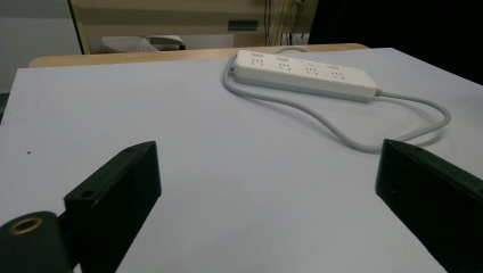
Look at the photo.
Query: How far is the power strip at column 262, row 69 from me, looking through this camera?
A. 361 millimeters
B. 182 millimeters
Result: A
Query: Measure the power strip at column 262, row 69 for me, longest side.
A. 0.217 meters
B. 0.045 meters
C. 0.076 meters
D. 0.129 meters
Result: A
